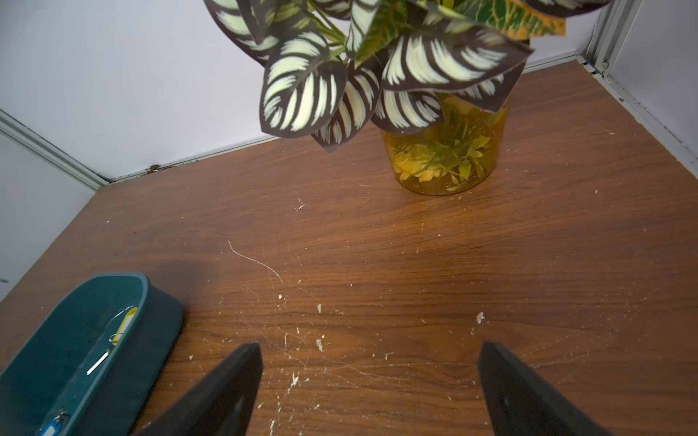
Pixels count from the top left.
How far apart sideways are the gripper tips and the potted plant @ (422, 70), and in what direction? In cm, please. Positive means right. +2.2
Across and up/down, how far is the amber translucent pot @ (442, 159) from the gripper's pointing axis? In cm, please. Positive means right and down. (+8.5, -2.1)
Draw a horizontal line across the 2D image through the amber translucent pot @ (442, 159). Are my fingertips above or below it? below
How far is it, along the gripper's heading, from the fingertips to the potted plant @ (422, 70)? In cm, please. 6.2
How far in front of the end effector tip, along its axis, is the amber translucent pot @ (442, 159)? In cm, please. 21.4
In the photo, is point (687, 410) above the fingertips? no
